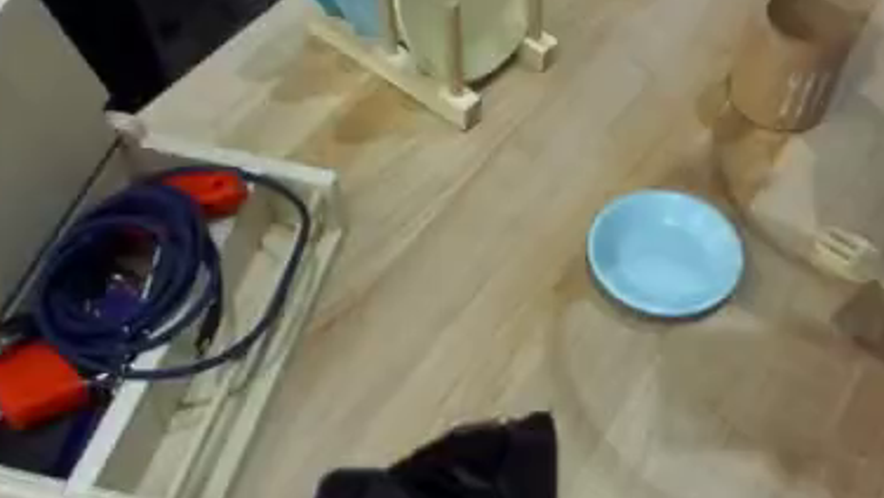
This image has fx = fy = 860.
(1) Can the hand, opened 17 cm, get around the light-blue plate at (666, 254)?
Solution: yes
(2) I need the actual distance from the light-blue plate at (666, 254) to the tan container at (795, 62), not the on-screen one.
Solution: 12.8 cm
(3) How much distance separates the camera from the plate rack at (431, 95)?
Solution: 47.6 cm
